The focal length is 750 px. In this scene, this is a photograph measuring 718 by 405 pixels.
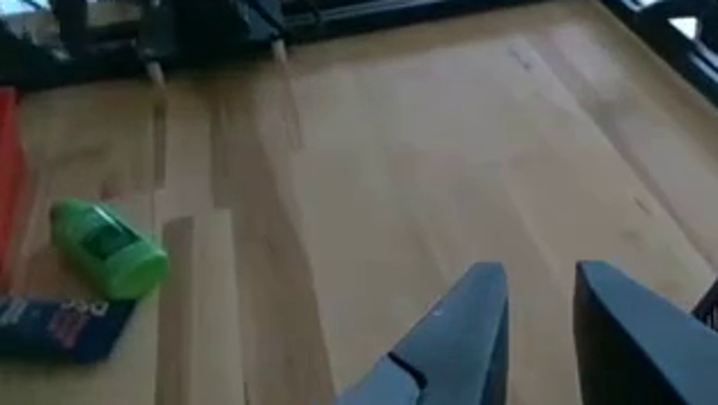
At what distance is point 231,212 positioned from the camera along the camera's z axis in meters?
0.51

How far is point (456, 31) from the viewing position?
0.68 metres

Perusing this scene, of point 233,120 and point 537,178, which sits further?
point 233,120

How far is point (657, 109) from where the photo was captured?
0.54 m

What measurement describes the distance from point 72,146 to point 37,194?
60 mm

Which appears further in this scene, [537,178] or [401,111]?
[401,111]

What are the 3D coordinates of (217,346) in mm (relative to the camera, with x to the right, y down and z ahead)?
(-74, 77, 424)

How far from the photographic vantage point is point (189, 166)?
0.56 m

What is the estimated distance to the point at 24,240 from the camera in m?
0.52

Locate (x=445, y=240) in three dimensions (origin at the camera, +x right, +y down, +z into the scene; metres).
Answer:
(0.055, 0.023, 0.462)

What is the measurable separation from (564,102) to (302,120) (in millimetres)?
205

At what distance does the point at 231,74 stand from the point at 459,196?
10.56 inches

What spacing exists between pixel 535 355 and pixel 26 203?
0.37m

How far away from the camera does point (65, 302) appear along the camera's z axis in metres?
0.44

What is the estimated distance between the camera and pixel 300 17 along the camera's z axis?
2.298 ft

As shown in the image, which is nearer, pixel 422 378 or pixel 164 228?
pixel 422 378

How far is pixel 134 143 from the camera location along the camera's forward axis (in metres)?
0.60
